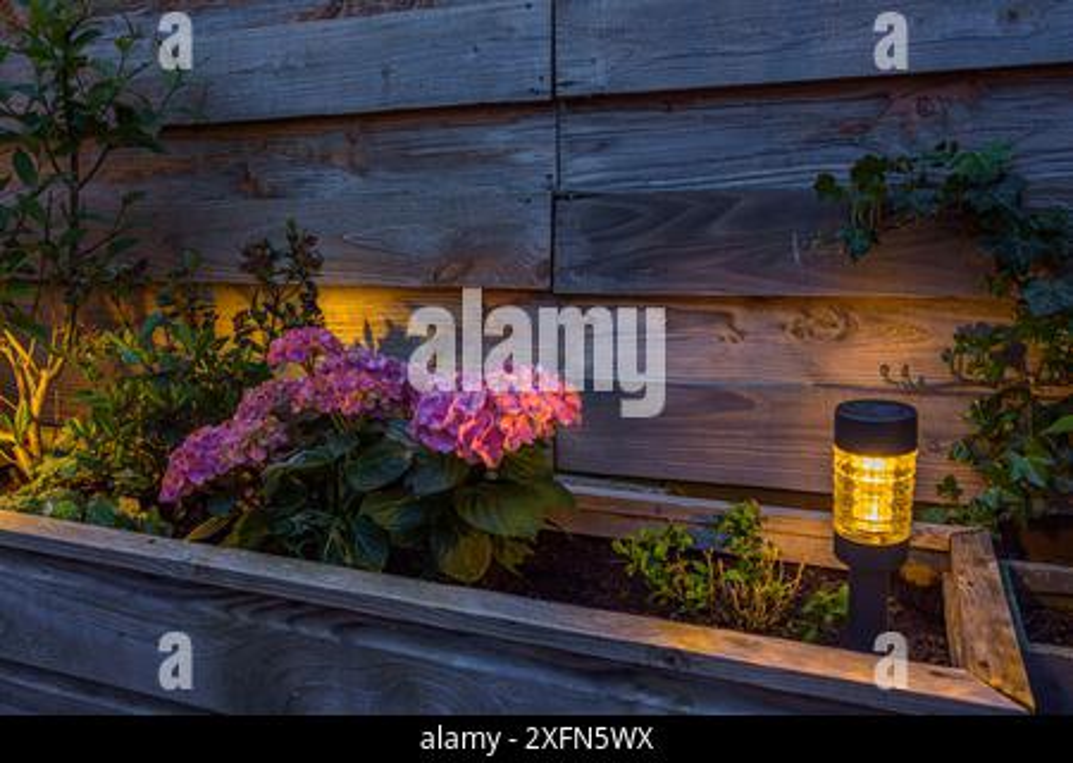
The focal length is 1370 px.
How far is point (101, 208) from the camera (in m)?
2.597
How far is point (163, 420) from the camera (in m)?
2.189
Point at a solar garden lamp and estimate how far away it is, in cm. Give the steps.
Position in the image: (873, 506)
Endpoints: (866, 649), (878, 401)
Size in pixels = √((878 − 866)² + (649 − 401)²) = 248 px
Physical size ≈ 30.6 cm
Depth = focal length × physical size ÷ size in pixels = 1370 × 30.6 ÷ 248 = 169.0 cm
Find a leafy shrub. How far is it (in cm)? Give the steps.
Position in the image: (375, 463)
Endpoints: (170, 458), (551, 468)
Size in pixels = √((551 − 170)² + (468 − 458)²) = 381 px
Physical size ≈ 52.7 cm
Depth = focal length × physical size ÷ size in pixels = 1370 × 52.7 ÷ 381 = 189.5 cm
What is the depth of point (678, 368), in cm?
219.1
